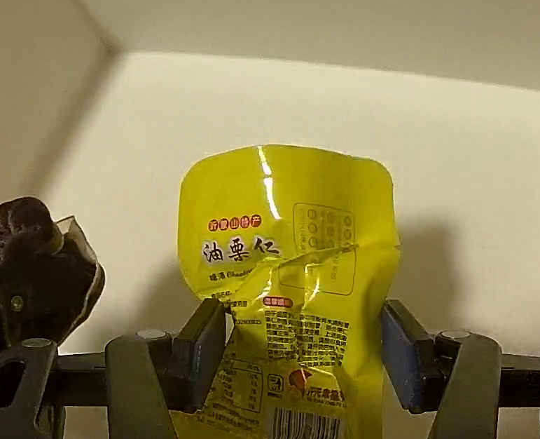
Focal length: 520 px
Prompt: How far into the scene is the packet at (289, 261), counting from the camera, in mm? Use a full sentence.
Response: Seen from the camera, the packet at (289, 261) lies at a depth of 136 millimetres.

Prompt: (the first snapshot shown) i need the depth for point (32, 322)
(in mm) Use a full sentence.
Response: The distance between the lens and point (32, 322) is 155 millimetres.

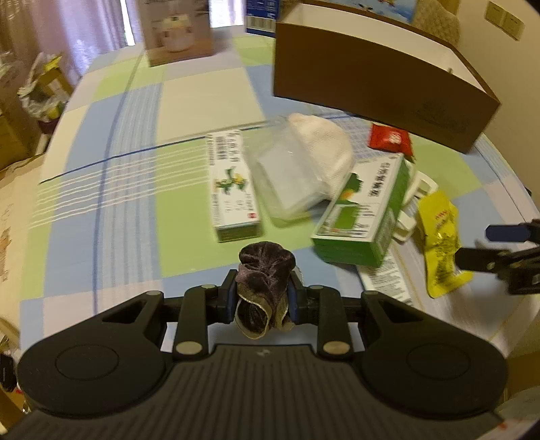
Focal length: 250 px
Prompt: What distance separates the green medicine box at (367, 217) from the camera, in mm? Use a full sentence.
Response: The camera is separated from the green medicine box at (367, 217) by 180 millimetres.

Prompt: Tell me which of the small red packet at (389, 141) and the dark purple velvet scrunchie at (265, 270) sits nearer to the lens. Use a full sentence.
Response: Checking the small red packet at (389, 141) against the dark purple velvet scrunchie at (265, 270), the one with less depth is the dark purple velvet scrunchie.

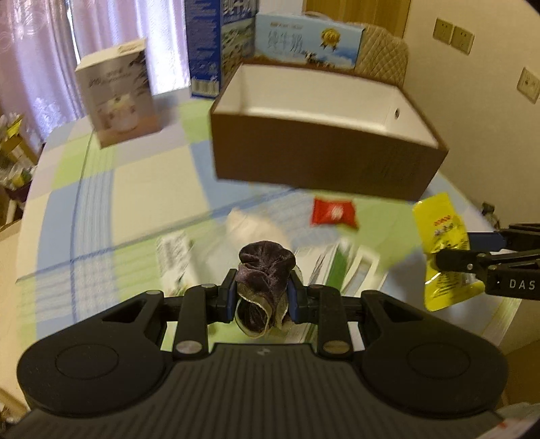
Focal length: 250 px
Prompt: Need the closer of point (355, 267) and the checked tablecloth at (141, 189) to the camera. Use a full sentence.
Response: The nearer to the camera, of point (355, 267) and the checked tablecloth at (141, 189), is point (355, 267).

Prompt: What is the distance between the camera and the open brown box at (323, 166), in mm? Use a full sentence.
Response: The distance between the lens and the open brown box at (323, 166) is 336 millimetres.

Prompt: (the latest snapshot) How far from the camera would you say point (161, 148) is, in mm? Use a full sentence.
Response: Point (161, 148) appears at a camera distance of 426 millimetres.

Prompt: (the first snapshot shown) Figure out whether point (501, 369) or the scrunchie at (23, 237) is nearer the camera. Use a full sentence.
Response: Comparing how far the scrunchie at (23, 237) and point (501, 369) are from the camera, the nearer is point (501, 369).

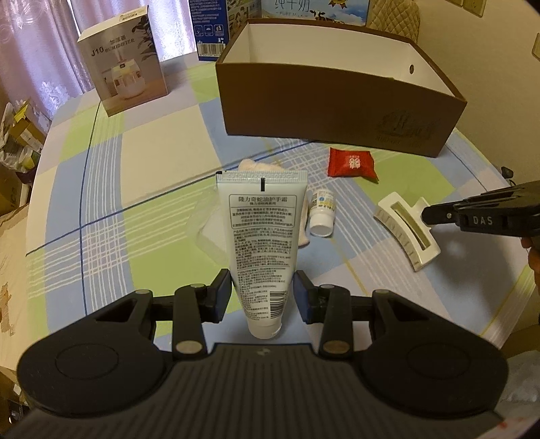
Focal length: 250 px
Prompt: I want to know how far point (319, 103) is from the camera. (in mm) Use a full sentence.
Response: Point (319, 103) lies at roughly 290 millimetres from the camera.

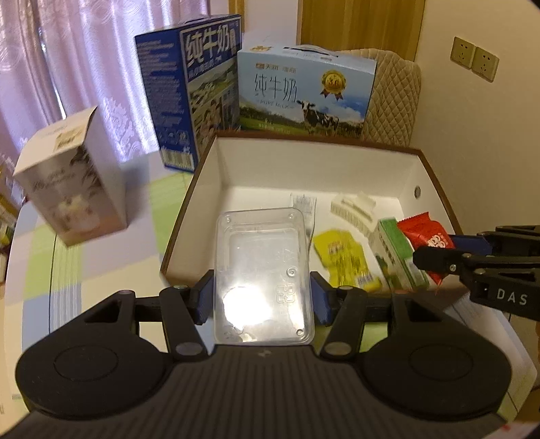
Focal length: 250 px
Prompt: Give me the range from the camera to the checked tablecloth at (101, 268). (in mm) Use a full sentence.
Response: Relative to the camera, the checked tablecloth at (101, 268) sits at a depth of 332 millimetres.

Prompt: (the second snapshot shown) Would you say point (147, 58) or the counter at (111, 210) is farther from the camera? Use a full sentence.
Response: Ranking point (147, 58) and the counter at (111, 210) by depth, the farther comes out as point (147, 58).

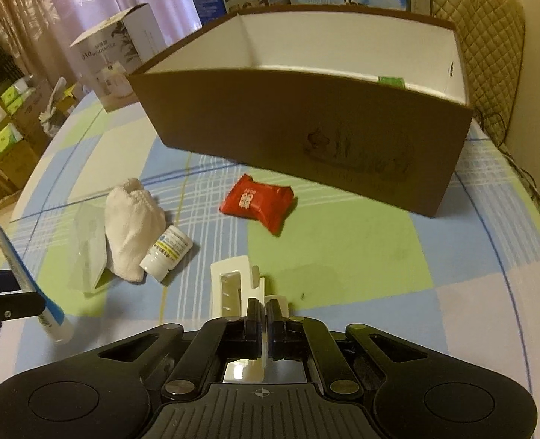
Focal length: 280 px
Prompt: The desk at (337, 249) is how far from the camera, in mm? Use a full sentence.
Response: Measured from the camera, the desk at (337, 249) is 224 millimetres away.

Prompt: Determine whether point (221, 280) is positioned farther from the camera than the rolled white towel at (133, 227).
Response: no

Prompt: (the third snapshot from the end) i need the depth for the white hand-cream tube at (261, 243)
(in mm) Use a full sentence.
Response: Relative to the camera, the white hand-cream tube at (261, 243) sits at a depth of 126 millimetres.

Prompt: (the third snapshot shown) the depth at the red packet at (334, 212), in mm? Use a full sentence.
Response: The red packet at (334, 212) sits 327 millimetres from the camera.

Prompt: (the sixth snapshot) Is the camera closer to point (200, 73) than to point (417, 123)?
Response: no

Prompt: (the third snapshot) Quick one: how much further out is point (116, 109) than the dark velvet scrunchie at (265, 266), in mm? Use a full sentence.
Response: Behind the dark velvet scrunchie at (265, 266), at a greater camera distance, sits point (116, 109), by 238 millimetres.

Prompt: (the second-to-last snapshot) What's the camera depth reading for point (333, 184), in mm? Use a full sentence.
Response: Point (333, 184) appears at a camera distance of 431 millimetres.

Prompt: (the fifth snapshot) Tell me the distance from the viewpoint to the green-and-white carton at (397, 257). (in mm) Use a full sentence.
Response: From the lens, the green-and-white carton at (397, 257) is about 300 millimetres away.

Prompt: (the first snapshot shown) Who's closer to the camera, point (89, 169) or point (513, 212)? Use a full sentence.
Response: Between point (513, 212) and point (89, 169), the nearer to the camera turns out to be point (513, 212).

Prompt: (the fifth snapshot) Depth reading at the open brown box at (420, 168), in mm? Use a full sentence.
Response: The distance from the camera to the open brown box at (420, 168) is 354 millimetres.

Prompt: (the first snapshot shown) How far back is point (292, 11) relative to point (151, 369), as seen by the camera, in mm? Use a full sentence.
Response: Relative to the camera, point (292, 11) is deeper than point (151, 369) by 176 millimetres.

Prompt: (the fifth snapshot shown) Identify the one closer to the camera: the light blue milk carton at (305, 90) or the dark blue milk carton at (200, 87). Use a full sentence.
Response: In the depth comparison of the light blue milk carton at (305, 90) and the dark blue milk carton at (200, 87), the closer one is the dark blue milk carton.

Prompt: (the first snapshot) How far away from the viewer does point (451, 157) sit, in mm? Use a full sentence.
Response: The camera is separated from point (451, 157) by 248 millimetres.

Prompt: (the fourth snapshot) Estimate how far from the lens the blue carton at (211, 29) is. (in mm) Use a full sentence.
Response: From where the picture was taken, the blue carton at (211, 29) is about 432 millimetres away.

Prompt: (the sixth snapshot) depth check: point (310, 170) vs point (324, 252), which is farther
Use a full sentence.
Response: Seen from the camera, of point (310, 170) and point (324, 252) the further one is point (310, 170).

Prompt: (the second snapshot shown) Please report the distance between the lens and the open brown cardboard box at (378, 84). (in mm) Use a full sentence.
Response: The distance from the camera to the open brown cardboard box at (378, 84) is 277 millimetres.

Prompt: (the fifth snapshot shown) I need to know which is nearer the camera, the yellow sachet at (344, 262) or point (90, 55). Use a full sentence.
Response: Comparing the yellow sachet at (344, 262) with point (90, 55), the nearer to the camera is the yellow sachet at (344, 262).

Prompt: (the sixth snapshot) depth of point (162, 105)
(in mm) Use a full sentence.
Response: Point (162, 105) lies at roughly 281 millimetres from the camera.

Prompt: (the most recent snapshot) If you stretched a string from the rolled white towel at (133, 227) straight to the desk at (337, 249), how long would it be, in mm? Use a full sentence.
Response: The segment joining the rolled white towel at (133, 227) and the desk at (337, 249) has a length of 178 millimetres.

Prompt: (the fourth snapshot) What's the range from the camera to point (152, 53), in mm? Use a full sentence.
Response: From the look of it, point (152, 53) is 346 millimetres from the camera.

